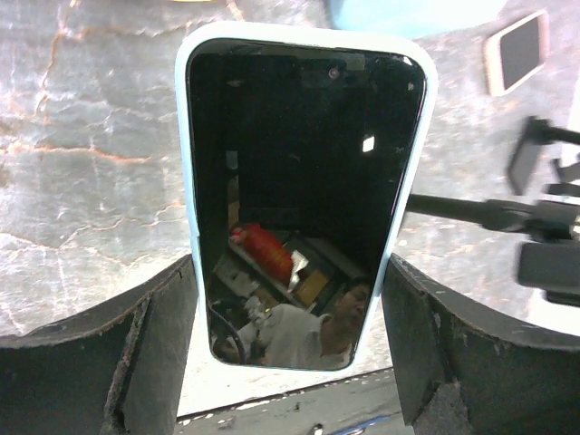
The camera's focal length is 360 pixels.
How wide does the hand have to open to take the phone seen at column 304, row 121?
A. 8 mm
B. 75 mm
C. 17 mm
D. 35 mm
B
